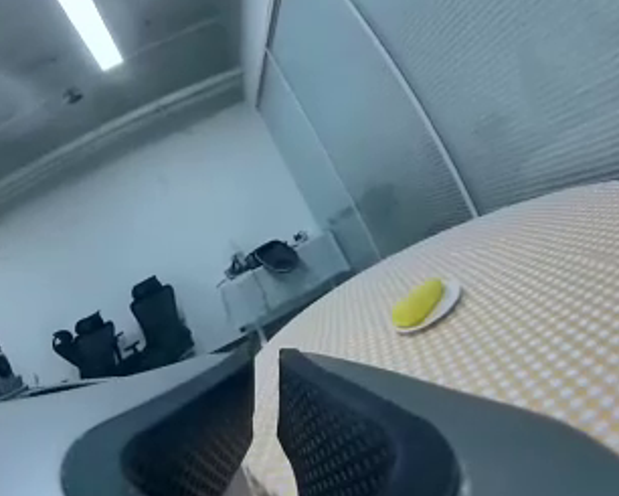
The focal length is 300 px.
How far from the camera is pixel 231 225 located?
320.7 cm

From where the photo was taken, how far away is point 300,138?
99.38 inches

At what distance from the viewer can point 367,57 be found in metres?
1.273

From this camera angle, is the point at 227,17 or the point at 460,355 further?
the point at 227,17

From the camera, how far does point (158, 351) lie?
2.875 metres

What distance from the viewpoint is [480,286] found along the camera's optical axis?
54.1 centimetres

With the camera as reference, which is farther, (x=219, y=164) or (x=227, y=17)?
(x=219, y=164)

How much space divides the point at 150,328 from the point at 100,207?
1522mm

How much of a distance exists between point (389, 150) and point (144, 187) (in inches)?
108.45

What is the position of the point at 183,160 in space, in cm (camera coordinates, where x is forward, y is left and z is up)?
(313.8, 141.5, 96.3)

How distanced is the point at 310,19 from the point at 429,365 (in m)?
1.777

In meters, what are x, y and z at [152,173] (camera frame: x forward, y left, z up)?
(3.092, 1.768, 0.822)

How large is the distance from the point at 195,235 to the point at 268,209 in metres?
0.848

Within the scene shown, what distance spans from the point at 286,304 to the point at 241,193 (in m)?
1.284

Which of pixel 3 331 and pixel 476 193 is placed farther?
pixel 3 331

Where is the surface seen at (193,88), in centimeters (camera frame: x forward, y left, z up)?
(267.3, 116.0, 161.1)

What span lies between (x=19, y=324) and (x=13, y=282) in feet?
1.794

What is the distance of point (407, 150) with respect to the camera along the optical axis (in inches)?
55.88

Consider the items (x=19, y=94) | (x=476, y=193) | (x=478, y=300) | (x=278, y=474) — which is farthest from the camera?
(x=19, y=94)

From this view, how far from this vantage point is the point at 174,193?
3130 millimetres

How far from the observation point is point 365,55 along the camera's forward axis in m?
1.277

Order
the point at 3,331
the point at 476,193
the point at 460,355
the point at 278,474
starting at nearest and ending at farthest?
the point at 278,474 < the point at 460,355 < the point at 476,193 < the point at 3,331

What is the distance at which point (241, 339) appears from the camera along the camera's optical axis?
319.7cm
